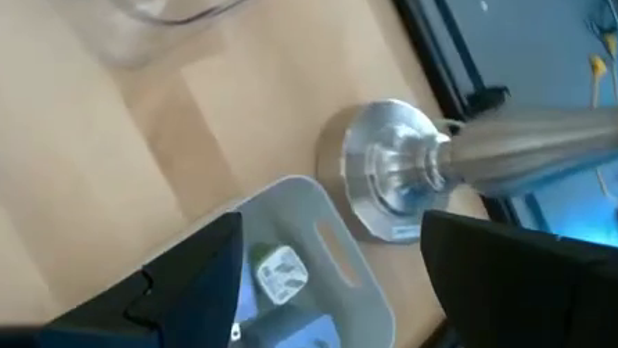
| farther from lens, the surface at (570, 85) or the surface at (103, 197) | The surface at (570, 85) |
| the grey tray near (360, 283) distance from lens | 30.8 cm |
| the surface at (20, 133) distance from viewpoint | 26.7 cm |
| camera depth of the bluish block near (305, 345) | 29.1 cm |
| the surface at (162, 114) vs the surface at (546, 315) nearer camera | The surface at (546, 315) |
| camera range to the surface at (295, 196) | 29.1 cm |
| the surface at (542, 112) z distance from camera | 28.0 cm |
